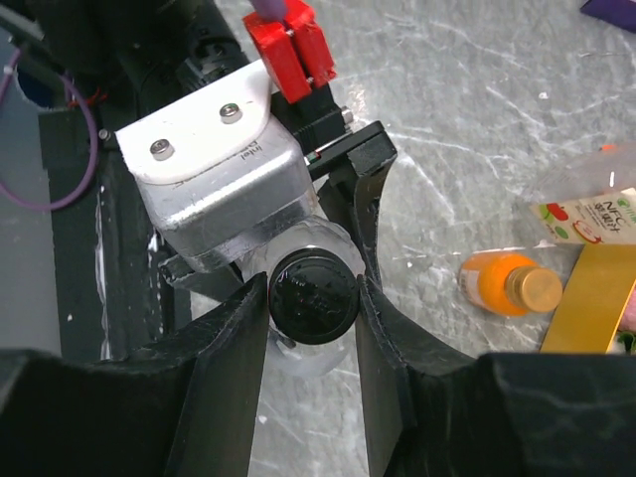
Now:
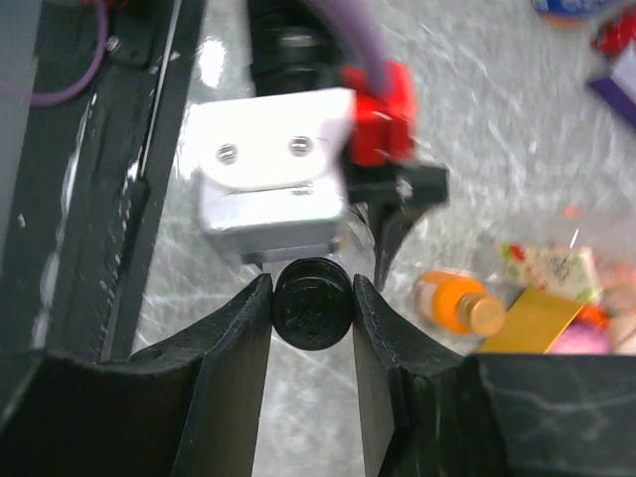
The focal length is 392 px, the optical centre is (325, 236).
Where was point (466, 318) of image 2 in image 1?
[518, 297]
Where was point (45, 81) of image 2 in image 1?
[58, 187]
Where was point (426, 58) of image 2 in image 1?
[399, 44]
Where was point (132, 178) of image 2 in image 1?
[154, 250]
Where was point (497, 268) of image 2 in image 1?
[544, 233]
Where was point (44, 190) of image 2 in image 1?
[81, 285]
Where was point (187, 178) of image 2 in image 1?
hidden
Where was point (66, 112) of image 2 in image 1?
[81, 208]
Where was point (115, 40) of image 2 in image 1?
[105, 132]
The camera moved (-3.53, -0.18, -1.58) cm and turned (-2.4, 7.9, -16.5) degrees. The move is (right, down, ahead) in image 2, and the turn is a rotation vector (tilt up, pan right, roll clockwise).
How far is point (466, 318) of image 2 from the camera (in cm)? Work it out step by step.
Match in image 1: (518, 297)
Lens distortion: small
Without the rotation = (518, 297) rotated by (2.4, -7.9, 16.5) degrees = (433, 319)
Parallax in x = 433 - 466 = -33 px
Pixels from centre = 433 - 325 = 108 px
Depth = (focal length * move right - pixels from centre * move ahead) / parallax = (392 * (-3.53) - 108 * (-1.58)) / (-33) = (-1383.76 - (-170.64)) / (-33) = -1213.12 / (-33) = 36.8 cm
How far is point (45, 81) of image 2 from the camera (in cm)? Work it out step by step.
Match in image 1: (58, 187)
Lens distortion: small
Without the rotation = (58, 187) rotated by (2.4, -7.9, 16.5) degrees = (-1, 73)
Parallax in x = -1 - 45 = -46 px
Pixels from centre = -1 - 325 = -326 px
Depth = (focal length * move right - pixels from centre * move ahead) / parallax = (392 * (-3.53) - (-326) * (-1.58)) / (-46) = (-1383.76 - 515.08) / (-46) = -1898.84 / (-46) = 41.3 cm
